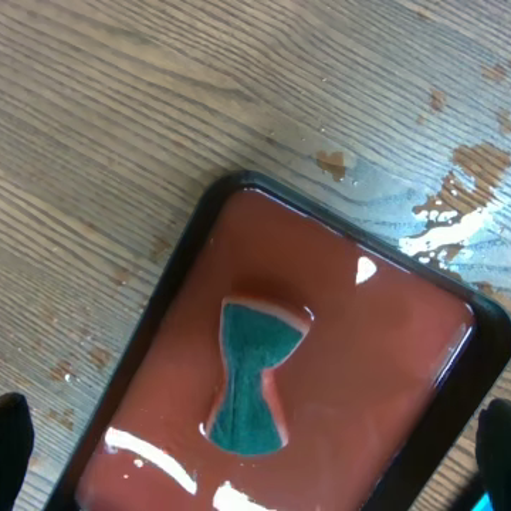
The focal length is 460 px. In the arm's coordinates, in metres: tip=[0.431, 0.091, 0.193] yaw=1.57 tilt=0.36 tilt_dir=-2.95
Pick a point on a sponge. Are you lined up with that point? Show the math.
Sponge: at (261, 327)
Spot straight below the gripper: (277, 279)
Error right in the picture ≈ -0.008 m
Error up in the picture ≈ -0.024 m
Picture right, in the arm's axes = (cos(yaw), sin(yaw)) = (cos(1.57), sin(1.57)) = (0.001, 1.000)
Picture up, in the arm's axes = (-sin(yaw), cos(yaw)) = (-1.000, 0.001)
Move = error right × picture right + error up × picture up = -0.008 × (0.001, 1.000) + (-0.024) × (-1.000, 0.001) = (0.024, -0.008) m
New position = tip + move = (0.431, 0.091) + (0.024, -0.008) = (0.455, 0.083) m
Length of the move = √(0.024² + (-0.008)²) = 0.025 m
Lined up (within 0.02 m)? 0.025 ≥ 0.02, so no
